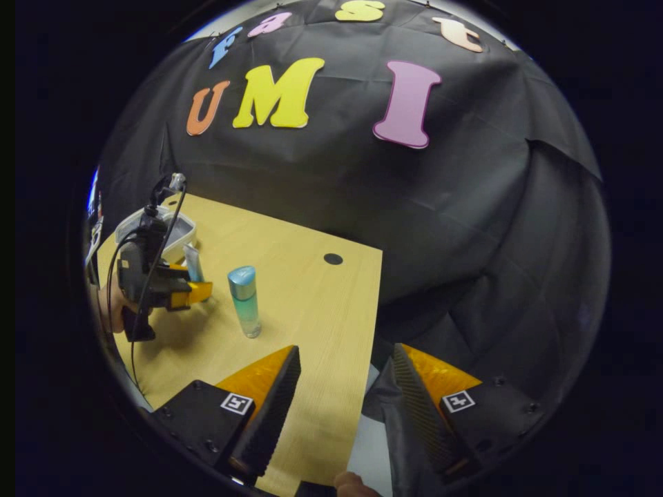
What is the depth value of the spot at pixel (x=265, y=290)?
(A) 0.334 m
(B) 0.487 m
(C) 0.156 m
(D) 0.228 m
(B) 0.487 m
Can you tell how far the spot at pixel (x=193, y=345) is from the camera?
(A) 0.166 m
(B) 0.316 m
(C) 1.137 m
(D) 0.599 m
(B) 0.316 m
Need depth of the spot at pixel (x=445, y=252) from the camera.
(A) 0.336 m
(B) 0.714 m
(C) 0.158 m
(B) 0.714 m
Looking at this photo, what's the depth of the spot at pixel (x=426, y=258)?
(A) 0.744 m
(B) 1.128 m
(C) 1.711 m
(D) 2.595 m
(A) 0.744 m
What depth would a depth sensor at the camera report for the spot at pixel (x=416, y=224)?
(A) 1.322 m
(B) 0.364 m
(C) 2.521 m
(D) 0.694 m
(D) 0.694 m
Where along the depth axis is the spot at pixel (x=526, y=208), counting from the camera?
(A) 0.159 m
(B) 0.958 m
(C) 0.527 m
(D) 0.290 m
(C) 0.527 m
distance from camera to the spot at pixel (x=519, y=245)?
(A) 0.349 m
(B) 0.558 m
(B) 0.558 m
